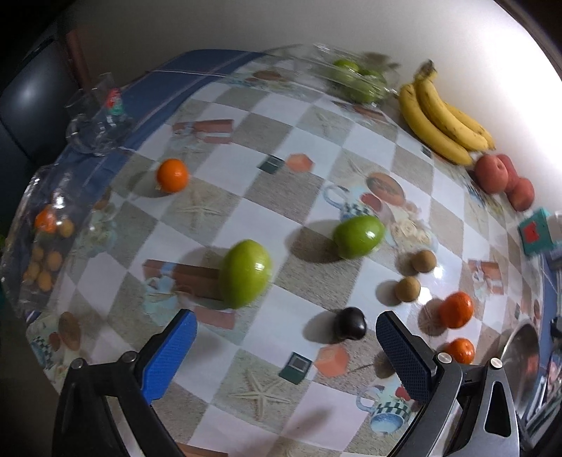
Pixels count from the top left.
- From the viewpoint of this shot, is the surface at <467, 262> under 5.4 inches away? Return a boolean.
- False
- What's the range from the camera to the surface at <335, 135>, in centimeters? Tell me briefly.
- The camera sees the surface at <335, 135> at a depth of 24.7 centimeters.
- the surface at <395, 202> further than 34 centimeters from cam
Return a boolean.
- False
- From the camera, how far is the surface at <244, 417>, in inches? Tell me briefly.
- In this image, the depth of the surface at <244, 417> is roughly 5.5 inches.
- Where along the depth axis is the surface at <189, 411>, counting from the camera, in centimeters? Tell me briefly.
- The depth of the surface at <189, 411> is 13.6 centimeters.
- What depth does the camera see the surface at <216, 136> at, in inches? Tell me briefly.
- The depth of the surface at <216, 136> is 9.3 inches.
